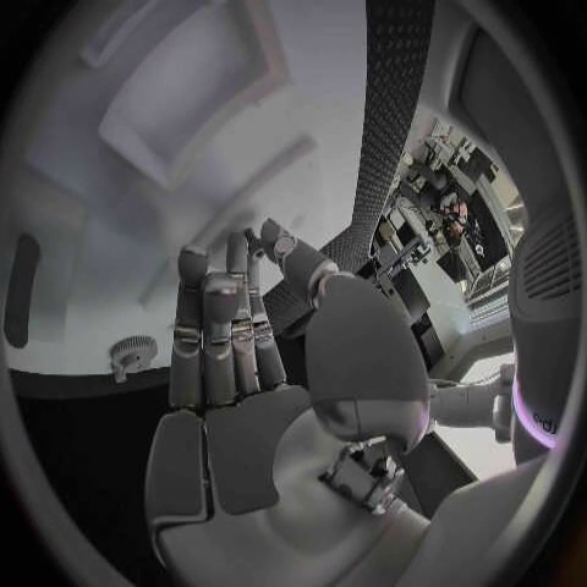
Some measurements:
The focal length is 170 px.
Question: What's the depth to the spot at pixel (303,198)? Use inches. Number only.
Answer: 5

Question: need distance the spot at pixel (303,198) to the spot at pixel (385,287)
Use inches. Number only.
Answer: 46

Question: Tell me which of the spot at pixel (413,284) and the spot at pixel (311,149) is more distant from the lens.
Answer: spot at pixel (413,284)

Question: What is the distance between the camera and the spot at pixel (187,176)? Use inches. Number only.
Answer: 3

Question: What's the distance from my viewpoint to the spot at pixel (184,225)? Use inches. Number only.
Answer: 4

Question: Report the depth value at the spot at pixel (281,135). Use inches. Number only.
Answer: 3

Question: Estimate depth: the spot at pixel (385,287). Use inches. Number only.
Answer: 43

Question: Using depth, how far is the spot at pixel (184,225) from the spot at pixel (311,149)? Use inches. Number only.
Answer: 4

